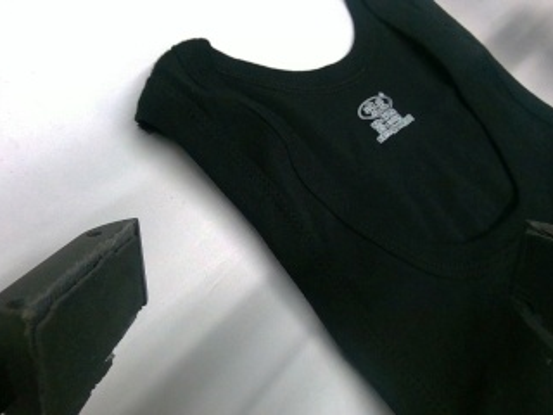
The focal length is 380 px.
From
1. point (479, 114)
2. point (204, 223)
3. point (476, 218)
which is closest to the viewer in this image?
point (204, 223)

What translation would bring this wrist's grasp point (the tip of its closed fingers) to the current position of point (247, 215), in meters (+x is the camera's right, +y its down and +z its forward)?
(-0.026, -0.005, 0.033)

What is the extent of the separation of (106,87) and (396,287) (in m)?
0.146

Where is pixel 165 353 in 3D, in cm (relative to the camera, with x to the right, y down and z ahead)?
(-3.6, 4.7, 12.3)

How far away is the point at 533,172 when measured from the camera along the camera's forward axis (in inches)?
7.84

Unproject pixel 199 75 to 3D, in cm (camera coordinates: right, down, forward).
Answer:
(-3.4, -5.9, 16.8)

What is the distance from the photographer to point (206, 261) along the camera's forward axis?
0.456ft

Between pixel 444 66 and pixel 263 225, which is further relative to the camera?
pixel 444 66

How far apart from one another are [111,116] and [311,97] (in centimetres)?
9.0

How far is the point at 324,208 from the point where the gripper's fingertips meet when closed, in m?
0.044

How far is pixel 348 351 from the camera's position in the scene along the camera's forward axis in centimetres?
13.4

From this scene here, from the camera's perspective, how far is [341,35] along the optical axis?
0.694ft

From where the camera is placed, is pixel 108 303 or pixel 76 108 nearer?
pixel 108 303

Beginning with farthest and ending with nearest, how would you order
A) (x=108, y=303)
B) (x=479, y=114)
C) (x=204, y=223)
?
(x=479, y=114) > (x=204, y=223) > (x=108, y=303)

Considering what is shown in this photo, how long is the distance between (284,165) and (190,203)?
0.042m

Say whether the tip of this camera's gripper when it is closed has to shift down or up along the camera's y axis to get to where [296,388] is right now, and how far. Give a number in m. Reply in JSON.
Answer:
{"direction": "down", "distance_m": 0.055}

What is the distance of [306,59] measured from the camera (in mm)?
196

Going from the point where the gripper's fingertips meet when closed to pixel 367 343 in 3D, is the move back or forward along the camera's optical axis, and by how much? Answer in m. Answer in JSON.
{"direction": "forward", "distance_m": 0.024}

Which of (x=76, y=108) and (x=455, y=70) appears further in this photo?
(x=455, y=70)

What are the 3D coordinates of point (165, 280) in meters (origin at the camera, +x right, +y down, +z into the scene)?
(-0.039, 0.026, 0.133)

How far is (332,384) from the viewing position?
0.432ft

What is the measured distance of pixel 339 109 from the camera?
183 mm

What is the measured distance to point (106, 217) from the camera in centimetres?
13.7

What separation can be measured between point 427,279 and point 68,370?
5.28 inches

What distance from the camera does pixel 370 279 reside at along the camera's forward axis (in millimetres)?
148

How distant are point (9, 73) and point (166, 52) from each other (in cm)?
6.1

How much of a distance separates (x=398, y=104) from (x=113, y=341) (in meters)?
0.174
